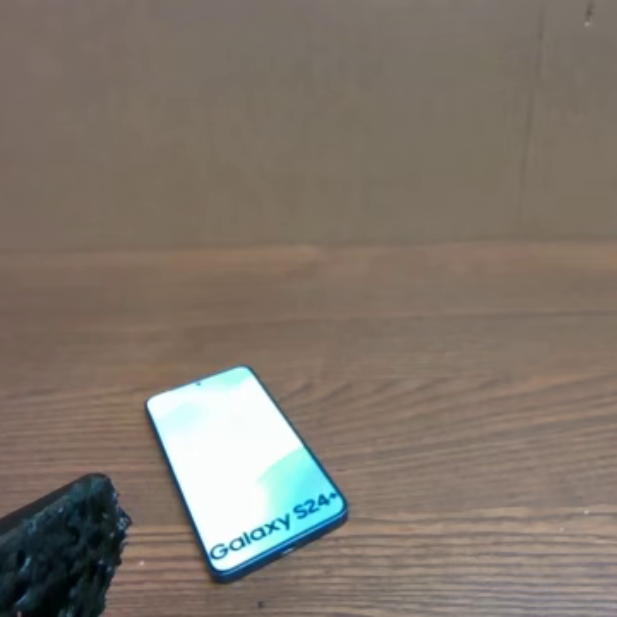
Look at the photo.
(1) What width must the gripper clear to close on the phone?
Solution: Probably around 7.3 centimeters.
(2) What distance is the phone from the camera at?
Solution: Around 30.0 centimeters.
